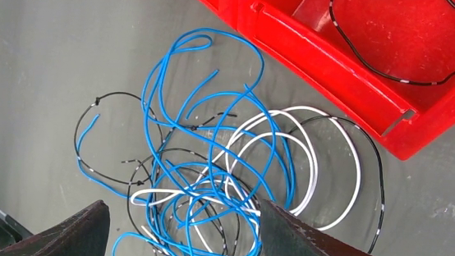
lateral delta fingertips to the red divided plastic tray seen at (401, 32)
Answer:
right by 11.9 centimetres
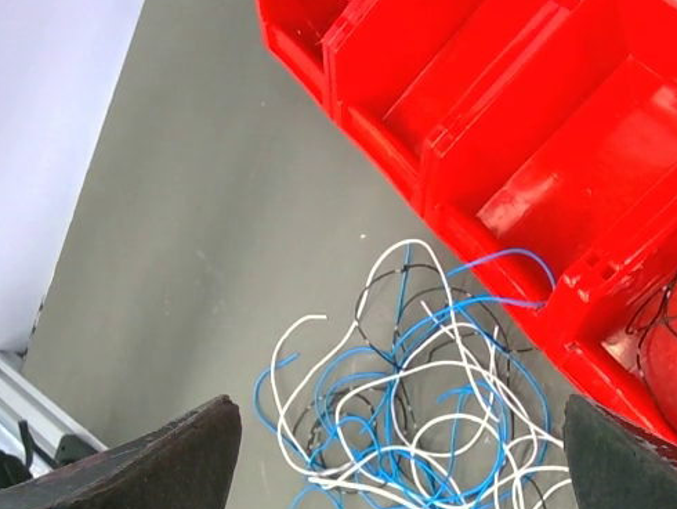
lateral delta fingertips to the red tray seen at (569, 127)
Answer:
right by 10.9 centimetres
